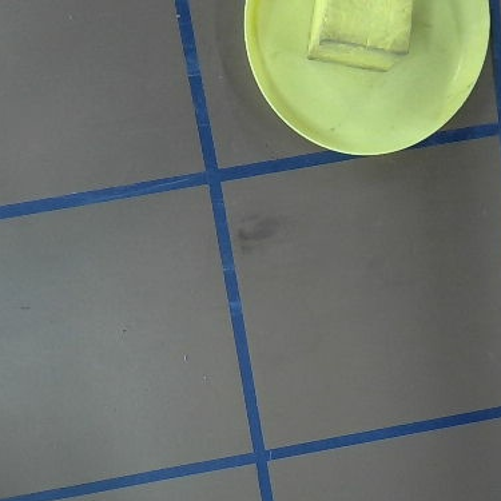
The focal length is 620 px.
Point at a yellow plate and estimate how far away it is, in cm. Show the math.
Pixel: (349, 110)
Edges: (255, 77), (476, 77)
Apparent size = 476 − 255 = 221 px
Real size ≈ 16.9 cm
Depth = focal length × real size / apparent size = 620 × 16.9 / 221 = 47.4 cm
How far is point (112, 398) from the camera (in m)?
0.516
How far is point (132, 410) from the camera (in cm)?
52.0
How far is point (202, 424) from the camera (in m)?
0.526
